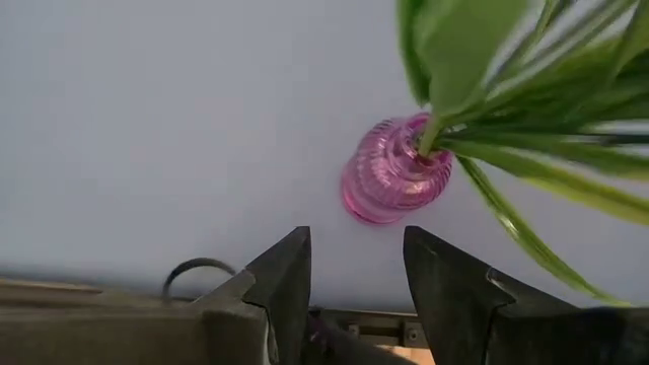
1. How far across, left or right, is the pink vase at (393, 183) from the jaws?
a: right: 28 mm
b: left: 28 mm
a
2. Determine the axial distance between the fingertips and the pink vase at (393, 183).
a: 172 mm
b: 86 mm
b
